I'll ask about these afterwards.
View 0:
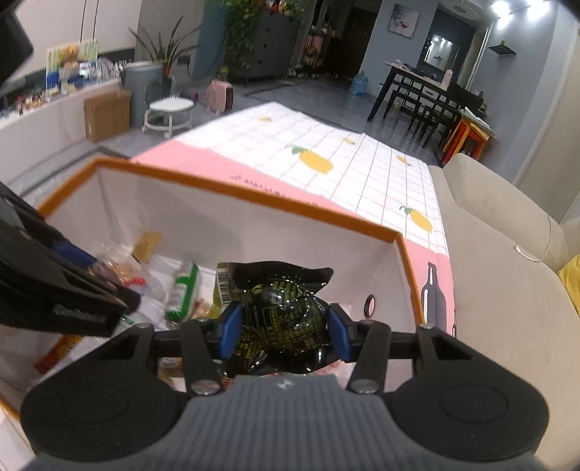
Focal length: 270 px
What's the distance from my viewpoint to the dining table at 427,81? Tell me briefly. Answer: Around 2213 mm.
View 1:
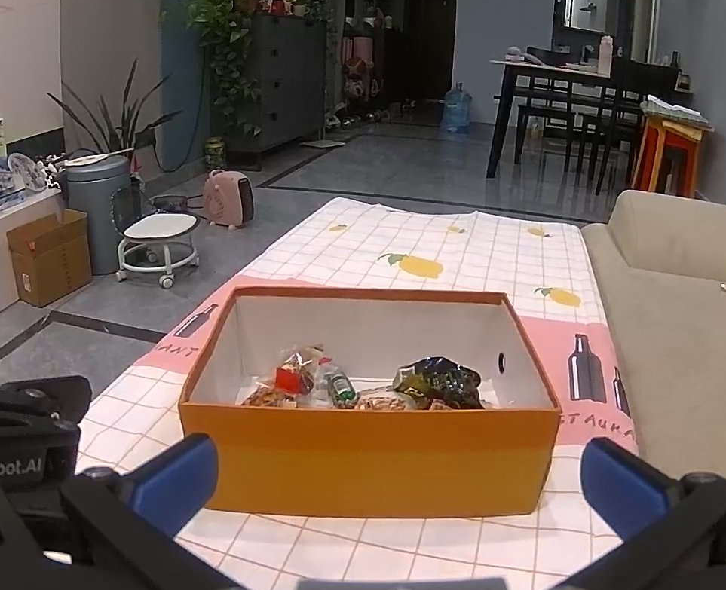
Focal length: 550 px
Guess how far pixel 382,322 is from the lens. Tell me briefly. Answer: I'd say 603 mm.
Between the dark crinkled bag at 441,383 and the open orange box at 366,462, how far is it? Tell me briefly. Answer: About 125 mm apart.
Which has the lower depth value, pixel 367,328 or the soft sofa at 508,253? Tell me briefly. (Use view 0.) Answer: Closer: pixel 367,328
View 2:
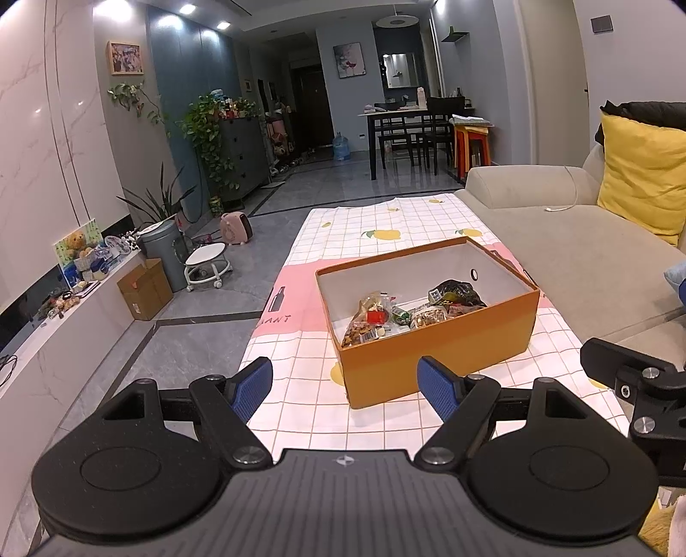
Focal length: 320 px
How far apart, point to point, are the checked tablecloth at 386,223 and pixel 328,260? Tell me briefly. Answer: Roughly 275 mm in a straight line.
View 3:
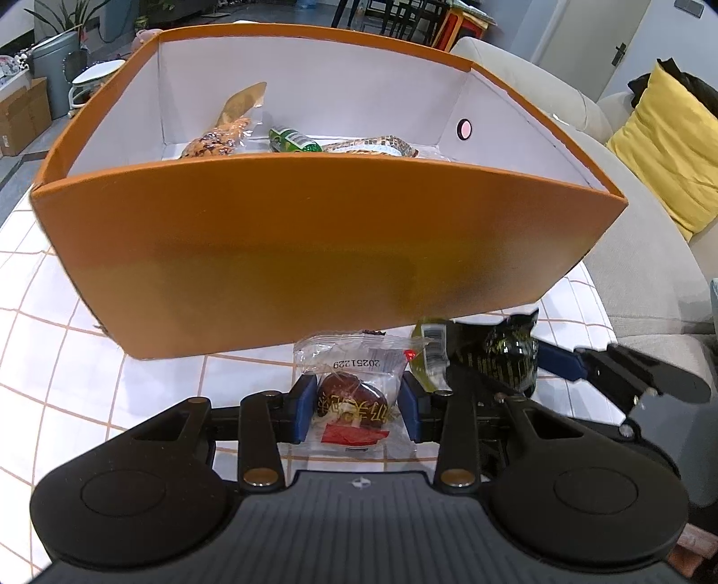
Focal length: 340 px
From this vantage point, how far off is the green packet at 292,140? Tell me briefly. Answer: I'd say 225 mm.
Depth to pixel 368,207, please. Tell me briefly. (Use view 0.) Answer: I'd say 466 mm.
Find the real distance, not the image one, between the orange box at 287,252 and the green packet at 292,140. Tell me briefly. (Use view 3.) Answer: Around 152 mm.
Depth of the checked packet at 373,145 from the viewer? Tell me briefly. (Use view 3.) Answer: I'd say 216 mm.
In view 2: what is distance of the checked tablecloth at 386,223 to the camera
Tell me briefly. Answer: 984 mm, roughly.
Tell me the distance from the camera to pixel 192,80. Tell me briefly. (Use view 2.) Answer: 2503 mm.
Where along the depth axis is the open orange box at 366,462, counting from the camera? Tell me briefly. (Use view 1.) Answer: Around 423 mm.
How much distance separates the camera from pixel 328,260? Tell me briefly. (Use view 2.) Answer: 815 mm, roughly.
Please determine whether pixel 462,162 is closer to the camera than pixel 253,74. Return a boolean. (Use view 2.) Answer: True
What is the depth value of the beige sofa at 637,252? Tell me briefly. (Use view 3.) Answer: Close to 392 mm.
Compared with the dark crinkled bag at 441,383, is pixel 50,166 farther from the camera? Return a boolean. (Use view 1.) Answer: True
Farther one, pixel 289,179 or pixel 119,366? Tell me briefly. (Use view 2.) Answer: I think pixel 289,179.
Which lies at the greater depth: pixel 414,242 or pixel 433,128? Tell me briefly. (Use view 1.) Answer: Looks like pixel 433,128.
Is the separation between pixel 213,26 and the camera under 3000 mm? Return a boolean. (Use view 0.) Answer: True
